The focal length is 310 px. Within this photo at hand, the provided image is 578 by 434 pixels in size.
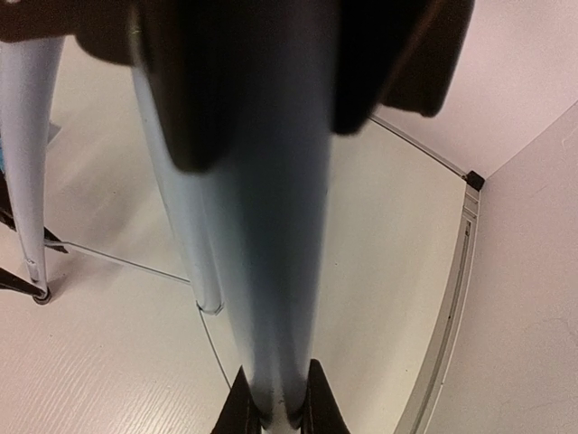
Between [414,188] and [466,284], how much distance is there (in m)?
0.147

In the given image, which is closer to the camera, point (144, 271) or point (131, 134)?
point (144, 271)

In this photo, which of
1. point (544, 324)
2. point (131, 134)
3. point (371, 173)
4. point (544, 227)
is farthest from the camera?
point (371, 173)

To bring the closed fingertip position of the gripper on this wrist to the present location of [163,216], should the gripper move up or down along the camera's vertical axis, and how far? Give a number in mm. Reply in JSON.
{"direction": "up", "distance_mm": 53}

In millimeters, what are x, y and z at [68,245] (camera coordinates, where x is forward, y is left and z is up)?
(265, 220, -29)

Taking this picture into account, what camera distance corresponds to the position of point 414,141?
0.437 metres

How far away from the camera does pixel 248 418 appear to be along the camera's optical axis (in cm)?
6.4

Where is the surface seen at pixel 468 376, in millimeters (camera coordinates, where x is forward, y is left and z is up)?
(264, -201, -172)

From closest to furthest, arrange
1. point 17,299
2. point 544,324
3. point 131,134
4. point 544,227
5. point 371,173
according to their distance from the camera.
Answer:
point 544,324 → point 17,299 → point 544,227 → point 131,134 → point 371,173

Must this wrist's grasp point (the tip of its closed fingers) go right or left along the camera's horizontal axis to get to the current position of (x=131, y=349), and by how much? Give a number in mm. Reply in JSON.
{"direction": "left", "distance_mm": 136}

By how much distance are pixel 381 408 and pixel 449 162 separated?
14.62 inches

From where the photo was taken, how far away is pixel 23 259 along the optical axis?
246mm

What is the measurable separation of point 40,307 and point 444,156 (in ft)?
1.864

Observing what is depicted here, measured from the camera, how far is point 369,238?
340 millimetres

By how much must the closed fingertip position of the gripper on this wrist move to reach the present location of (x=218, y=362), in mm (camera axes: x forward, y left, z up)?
(160, 57, -77)

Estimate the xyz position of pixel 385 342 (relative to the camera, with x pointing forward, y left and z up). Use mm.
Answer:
(291, -106, -128)

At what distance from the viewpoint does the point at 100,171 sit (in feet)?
1.009

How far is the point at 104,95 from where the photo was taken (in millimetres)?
355

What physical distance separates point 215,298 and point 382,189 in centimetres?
24.0

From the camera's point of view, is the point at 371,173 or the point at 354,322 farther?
the point at 371,173

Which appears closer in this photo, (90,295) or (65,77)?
(90,295)

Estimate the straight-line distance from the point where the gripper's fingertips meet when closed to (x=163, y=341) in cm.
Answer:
20.0

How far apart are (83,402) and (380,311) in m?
0.308

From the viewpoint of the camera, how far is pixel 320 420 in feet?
0.201

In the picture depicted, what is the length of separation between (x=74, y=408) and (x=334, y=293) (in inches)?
11.04

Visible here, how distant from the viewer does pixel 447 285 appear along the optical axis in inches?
13.40

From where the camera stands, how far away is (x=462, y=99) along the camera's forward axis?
355mm
